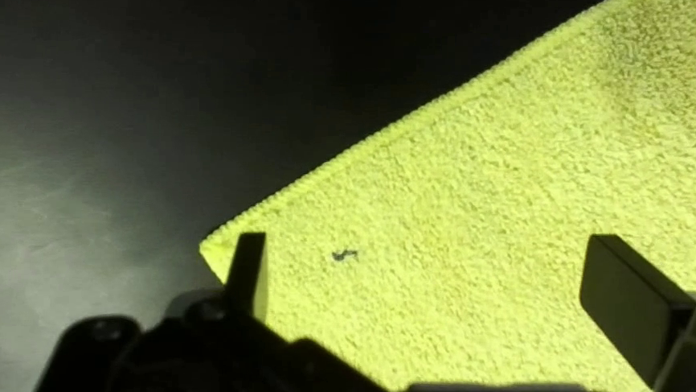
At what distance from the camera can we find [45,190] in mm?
207

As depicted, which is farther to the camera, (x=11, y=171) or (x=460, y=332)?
(x=460, y=332)

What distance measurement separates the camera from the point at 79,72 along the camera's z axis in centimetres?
19.2

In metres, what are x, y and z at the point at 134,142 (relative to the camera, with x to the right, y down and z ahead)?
(-0.075, -0.019, 0.203)

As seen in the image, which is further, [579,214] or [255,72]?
[579,214]

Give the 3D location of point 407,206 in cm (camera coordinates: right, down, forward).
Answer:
(2.2, 0.4, 22.3)

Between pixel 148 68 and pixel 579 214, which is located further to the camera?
pixel 579 214

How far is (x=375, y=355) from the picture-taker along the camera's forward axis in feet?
0.808

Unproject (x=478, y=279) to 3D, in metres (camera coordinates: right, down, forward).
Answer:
(0.051, 0.033, 0.237)

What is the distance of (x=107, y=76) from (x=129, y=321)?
4.39 inches

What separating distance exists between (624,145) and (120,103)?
0.181 m

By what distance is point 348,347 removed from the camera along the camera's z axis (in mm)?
244

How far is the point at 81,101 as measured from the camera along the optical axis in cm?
19.6

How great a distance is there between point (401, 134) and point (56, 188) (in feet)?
0.411

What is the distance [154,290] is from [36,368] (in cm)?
6.1

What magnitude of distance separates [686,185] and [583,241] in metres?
0.043

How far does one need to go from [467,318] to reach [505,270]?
0.025 meters

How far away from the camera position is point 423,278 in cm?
23.4

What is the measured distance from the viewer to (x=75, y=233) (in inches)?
8.42

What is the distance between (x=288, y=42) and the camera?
0.642 feet

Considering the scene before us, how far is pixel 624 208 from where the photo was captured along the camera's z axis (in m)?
0.231
